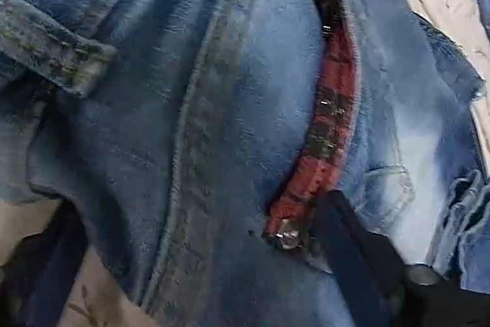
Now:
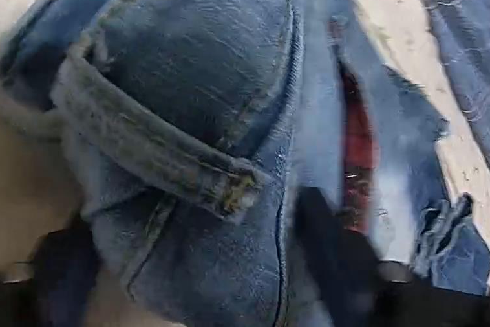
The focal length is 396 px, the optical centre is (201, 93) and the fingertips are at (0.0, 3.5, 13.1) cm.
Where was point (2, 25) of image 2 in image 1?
out of view
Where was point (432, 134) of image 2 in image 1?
[466, 93]
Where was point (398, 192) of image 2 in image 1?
[426, 153]
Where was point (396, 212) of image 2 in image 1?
[420, 174]
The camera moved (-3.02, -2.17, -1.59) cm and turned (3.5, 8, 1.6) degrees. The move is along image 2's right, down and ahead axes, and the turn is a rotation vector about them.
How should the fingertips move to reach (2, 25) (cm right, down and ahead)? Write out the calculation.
Match in image 1: out of view, so can't triangulate
Depth ≈ 11.3 cm
Right of the camera ≈ -6.3 cm
Down from the camera ≈ -2.1 cm
Offset = (right, down, depth) - fingertips = (-6.3, -2.1, 11.3) - (0.0, 3.5, 13.1) = (-6.3, -5.6, -1.8) cm
Is that point where the fingertips would close? no
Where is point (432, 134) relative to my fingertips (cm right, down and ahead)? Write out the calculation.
Match in image 1: (466, 93)
Lens distortion: too large to triangulate
Depth ≈ 26.5 cm
Right of the camera ≈ 17.7 cm
Down from the camera ≈ 3.1 cm
Offset = (right, down, depth) - fingertips = (17.7, 3.1, 26.5) - (0.0, 3.5, 13.1) = (17.7, -0.4, 13.4) cm
Is that point where the fingertips would close? no
